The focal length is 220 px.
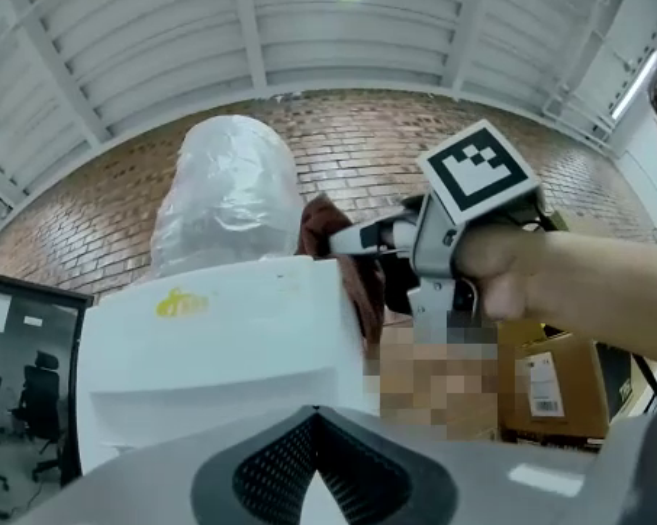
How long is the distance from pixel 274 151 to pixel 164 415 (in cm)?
45.6

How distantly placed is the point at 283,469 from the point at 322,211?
22.1 centimetres

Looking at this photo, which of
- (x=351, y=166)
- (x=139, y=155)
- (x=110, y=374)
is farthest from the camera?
(x=139, y=155)

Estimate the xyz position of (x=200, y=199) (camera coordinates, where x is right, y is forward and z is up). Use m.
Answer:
(-0.176, 0.280, 0.094)

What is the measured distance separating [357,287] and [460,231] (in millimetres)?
99

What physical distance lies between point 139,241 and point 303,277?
0.913 meters

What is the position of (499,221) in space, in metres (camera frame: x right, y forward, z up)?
(0.121, 0.138, 0.033)

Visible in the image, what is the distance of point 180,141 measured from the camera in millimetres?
1082

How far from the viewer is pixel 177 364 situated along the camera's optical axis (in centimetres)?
14.0

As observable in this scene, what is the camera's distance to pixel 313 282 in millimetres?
185

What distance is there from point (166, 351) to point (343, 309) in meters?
0.154

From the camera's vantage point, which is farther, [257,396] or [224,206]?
[224,206]

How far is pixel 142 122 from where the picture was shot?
1.372 meters

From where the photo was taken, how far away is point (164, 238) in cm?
26.8

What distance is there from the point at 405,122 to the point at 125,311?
4.882 feet

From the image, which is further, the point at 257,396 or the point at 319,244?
the point at 319,244

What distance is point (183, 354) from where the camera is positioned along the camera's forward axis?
0.144 metres

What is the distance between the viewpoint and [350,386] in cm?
14.6

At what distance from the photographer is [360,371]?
0.152 meters

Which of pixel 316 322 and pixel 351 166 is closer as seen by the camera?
pixel 316 322

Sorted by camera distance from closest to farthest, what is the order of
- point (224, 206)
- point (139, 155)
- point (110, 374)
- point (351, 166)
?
point (110, 374) → point (224, 206) → point (351, 166) → point (139, 155)

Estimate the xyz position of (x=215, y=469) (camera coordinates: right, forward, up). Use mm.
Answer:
(-32, 41, -59)

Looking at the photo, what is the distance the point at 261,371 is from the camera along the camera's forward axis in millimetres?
144
